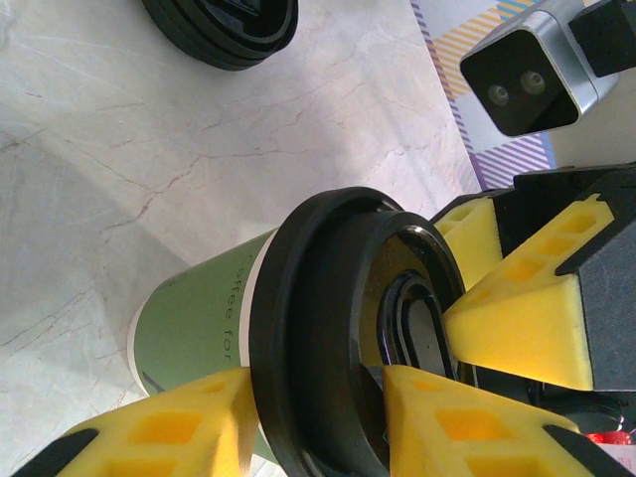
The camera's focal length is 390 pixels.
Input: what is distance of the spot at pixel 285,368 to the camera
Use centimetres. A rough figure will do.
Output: 9 cm
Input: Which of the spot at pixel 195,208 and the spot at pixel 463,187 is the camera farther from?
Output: the spot at pixel 463,187
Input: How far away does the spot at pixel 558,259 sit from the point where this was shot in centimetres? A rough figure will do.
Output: 11 cm
